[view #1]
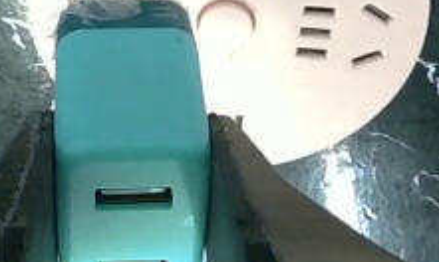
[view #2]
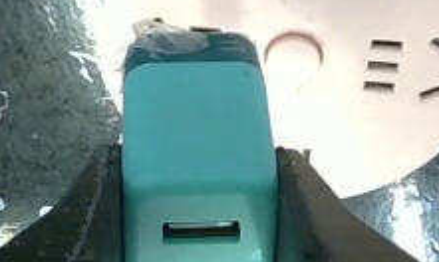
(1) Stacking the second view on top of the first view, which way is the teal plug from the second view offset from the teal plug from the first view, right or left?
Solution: right
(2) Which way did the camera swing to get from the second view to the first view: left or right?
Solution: right
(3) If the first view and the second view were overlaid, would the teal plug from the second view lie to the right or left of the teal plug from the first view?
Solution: right
